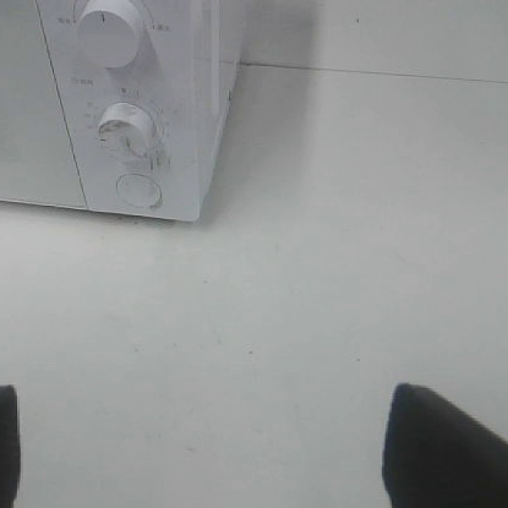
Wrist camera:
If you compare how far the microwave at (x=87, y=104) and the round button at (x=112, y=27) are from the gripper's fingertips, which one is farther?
The microwave.
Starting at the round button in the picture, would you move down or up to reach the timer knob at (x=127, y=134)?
Down.
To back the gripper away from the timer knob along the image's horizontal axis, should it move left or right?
Right.
